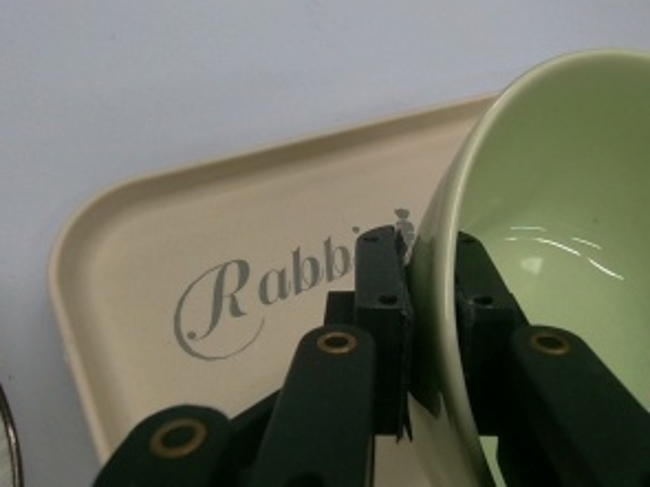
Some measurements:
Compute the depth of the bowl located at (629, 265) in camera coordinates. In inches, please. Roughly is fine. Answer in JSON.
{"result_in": 5}
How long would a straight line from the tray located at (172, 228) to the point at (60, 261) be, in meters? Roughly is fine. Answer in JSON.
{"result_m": 0.04}
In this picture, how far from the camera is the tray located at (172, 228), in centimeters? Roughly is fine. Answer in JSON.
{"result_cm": 18}
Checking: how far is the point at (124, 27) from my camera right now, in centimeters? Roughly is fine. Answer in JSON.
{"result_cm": 22}
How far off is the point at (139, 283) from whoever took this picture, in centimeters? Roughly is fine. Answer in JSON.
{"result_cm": 16}
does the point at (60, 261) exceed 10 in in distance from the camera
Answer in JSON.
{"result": false}
